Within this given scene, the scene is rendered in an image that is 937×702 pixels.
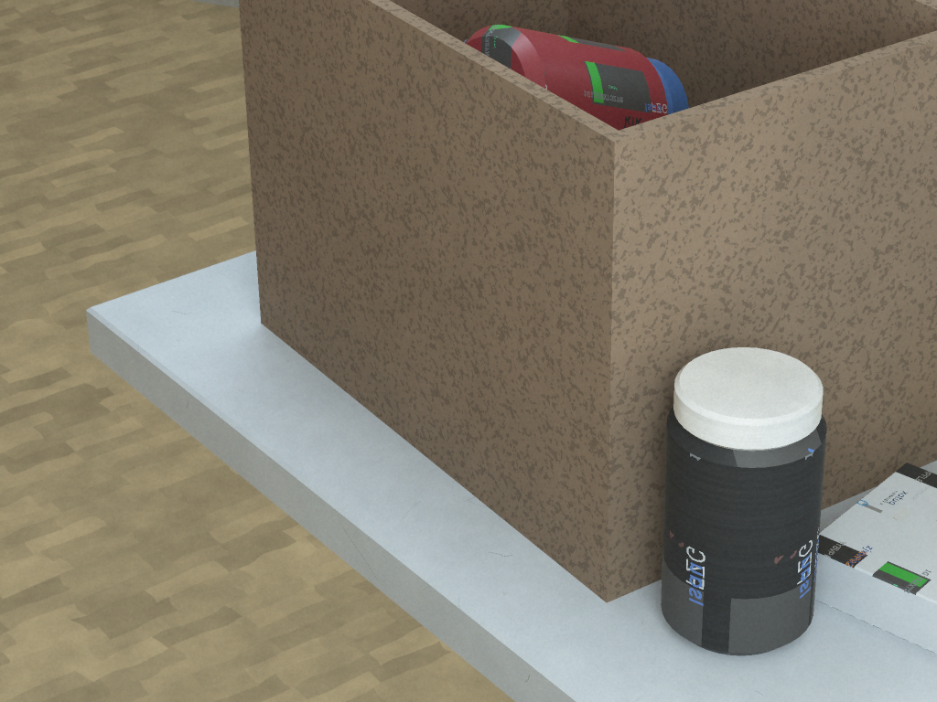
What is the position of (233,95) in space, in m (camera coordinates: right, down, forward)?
(-0.368, -0.401, 3.716)

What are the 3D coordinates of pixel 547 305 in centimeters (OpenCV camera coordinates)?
(3.3, -1.9, 99.1)

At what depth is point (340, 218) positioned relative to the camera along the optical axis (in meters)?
1.126

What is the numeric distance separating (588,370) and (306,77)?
0.228 metres

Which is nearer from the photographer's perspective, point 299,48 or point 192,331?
point 299,48

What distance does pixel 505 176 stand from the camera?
988mm

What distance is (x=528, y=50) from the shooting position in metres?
1.060

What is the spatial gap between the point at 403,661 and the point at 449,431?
1.405m

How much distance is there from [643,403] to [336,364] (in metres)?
0.239

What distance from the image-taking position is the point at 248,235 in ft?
10.849

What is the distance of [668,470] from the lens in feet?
3.175

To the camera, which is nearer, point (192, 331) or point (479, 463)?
point (479, 463)

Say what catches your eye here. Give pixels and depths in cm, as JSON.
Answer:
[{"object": "jar", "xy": [742, 500], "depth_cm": 94.4}]

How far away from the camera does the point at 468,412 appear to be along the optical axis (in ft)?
3.533

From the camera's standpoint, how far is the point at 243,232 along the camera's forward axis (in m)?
3.314

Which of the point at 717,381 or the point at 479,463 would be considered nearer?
the point at 717,381

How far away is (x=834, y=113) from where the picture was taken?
97.7 cm

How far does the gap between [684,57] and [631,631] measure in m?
0.323
